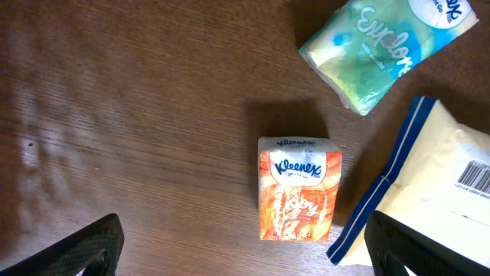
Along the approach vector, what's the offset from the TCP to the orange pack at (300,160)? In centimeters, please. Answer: 6.2
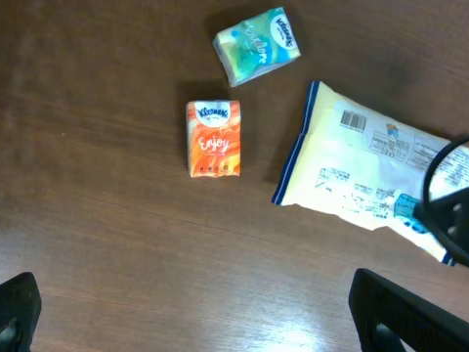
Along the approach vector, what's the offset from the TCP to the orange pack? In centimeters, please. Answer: 23.2
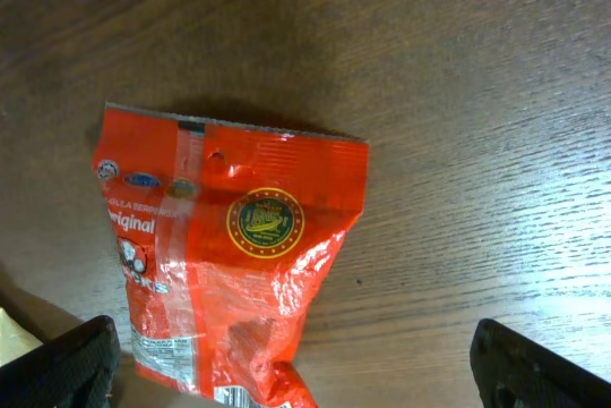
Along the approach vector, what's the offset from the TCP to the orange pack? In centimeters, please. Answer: 5.8
